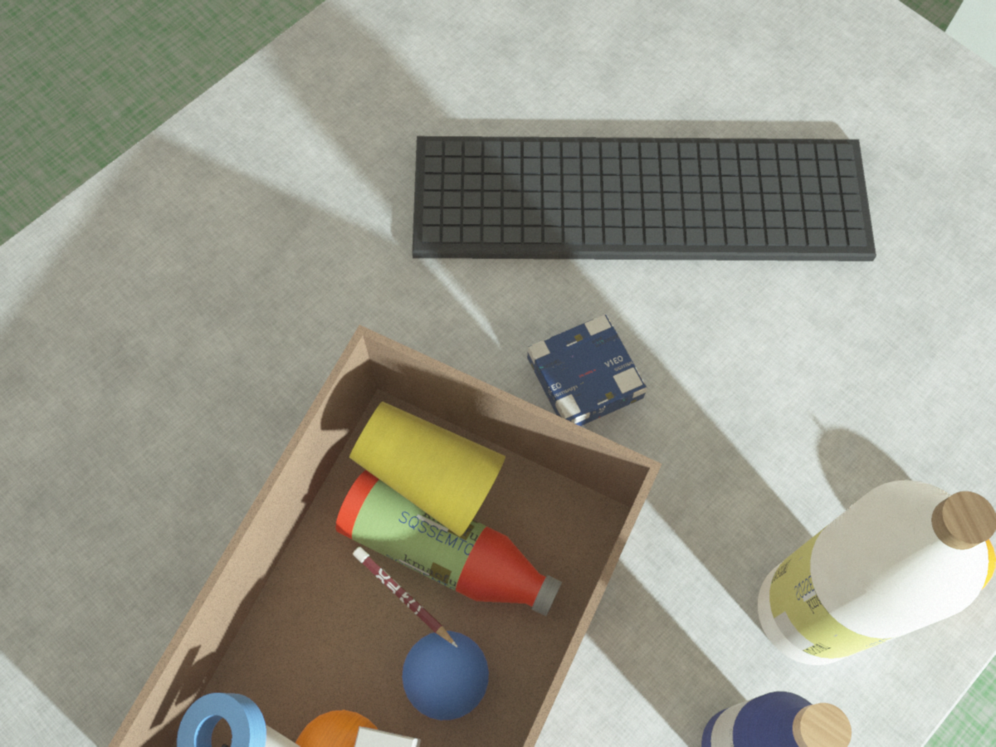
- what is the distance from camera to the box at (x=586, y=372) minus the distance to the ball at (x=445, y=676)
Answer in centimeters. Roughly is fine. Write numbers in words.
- Fourteen centimetres
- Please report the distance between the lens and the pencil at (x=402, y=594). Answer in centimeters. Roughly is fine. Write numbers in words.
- Eighty-one centimetres
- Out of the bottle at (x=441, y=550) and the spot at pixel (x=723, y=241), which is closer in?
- The bottle at (x=441, y=550)
